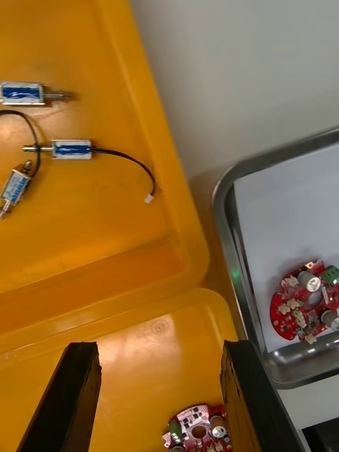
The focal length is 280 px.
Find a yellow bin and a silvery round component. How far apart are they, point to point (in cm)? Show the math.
Yellow bin: at (80, 250), depth ≈ 26.0 cm
Silvery round component: at (308, 281), depth ≈ 26.5 cm
Difference in the image plane ≈ 21.9 cm
Depth difference = 26.5 − 26.0 = 0.5 cm
Distance = √(difference in the image plane² + depth difference²) = √(21.9² + 0.5²) = 21.9 cm
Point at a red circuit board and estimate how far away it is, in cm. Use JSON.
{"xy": [294, 309], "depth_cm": 28.6}
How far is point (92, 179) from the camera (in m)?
0.242
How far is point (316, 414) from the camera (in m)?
0.364
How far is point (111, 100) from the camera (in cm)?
22.4
